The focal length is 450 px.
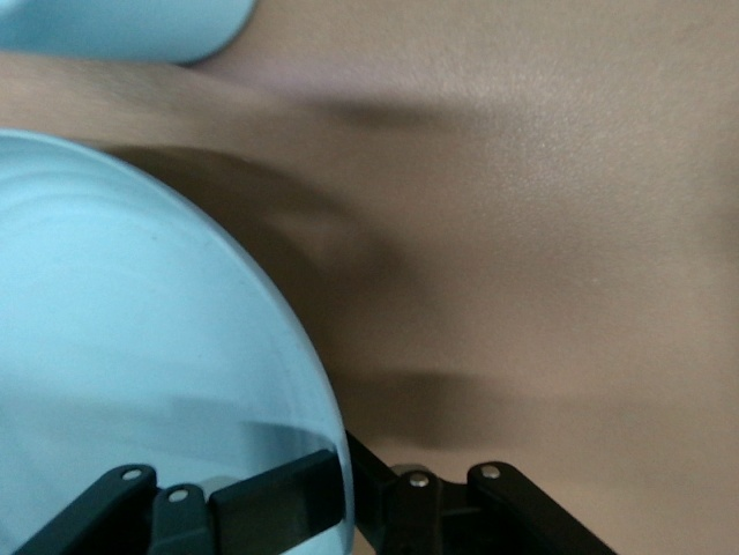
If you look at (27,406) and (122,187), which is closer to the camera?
(122,187)

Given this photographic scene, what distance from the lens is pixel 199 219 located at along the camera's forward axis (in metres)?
0.13

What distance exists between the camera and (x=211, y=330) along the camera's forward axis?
14.7cm

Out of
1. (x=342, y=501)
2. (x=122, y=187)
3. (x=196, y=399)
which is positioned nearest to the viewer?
(x=342, y=501)

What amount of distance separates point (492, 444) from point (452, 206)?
89mm

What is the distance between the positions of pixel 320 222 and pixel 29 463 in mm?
150

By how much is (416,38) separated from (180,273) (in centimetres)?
10.2

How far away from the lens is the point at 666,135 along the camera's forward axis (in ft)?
0.43

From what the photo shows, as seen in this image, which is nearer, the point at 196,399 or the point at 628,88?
the point at 628,88

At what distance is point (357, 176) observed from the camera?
0.14 metres

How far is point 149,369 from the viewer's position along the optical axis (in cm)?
15.8

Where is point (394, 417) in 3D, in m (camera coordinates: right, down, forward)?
(0.008, 0.051, 0.166)

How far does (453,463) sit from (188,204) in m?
0.13

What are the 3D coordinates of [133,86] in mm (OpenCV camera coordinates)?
(-76, -61, 141)

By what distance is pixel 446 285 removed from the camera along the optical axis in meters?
0.15

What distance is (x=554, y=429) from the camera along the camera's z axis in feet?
0.53

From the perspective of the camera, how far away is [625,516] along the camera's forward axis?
0.17 metres
